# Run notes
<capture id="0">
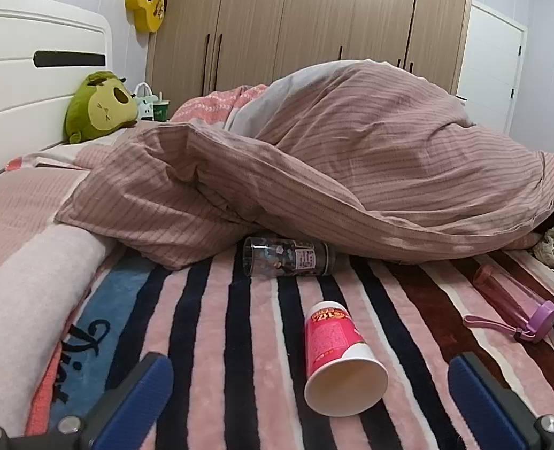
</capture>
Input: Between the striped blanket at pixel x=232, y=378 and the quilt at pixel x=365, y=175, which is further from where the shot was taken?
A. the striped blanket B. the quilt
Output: B
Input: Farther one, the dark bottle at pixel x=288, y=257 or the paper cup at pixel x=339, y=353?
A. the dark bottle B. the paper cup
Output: A
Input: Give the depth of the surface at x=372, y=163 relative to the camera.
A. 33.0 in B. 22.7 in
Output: B
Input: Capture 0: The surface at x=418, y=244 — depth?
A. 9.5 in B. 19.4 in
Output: B
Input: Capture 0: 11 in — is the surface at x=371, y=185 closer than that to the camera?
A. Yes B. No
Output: B
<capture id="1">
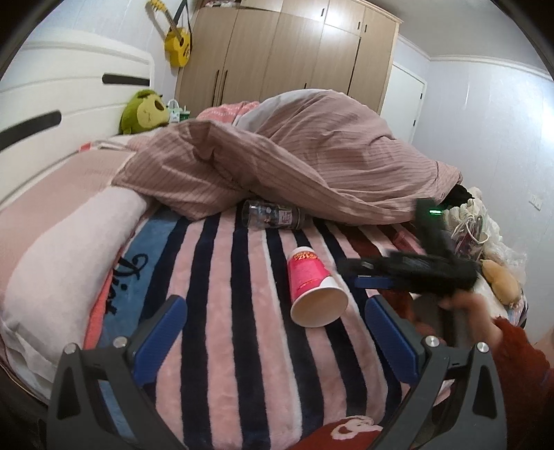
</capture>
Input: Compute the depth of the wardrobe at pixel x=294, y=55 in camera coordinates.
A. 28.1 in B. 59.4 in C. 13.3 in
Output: B
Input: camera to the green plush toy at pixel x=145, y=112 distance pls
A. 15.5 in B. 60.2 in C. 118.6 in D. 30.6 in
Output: D
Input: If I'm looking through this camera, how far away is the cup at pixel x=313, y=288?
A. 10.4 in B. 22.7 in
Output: A
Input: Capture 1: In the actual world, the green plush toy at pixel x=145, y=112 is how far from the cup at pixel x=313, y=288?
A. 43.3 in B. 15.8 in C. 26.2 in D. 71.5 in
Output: A
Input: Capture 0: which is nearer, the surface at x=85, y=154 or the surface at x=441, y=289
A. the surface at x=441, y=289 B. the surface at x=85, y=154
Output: A
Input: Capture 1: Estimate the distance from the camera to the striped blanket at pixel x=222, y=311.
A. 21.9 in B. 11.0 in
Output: B
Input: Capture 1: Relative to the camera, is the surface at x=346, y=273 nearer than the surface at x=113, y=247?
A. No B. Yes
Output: B
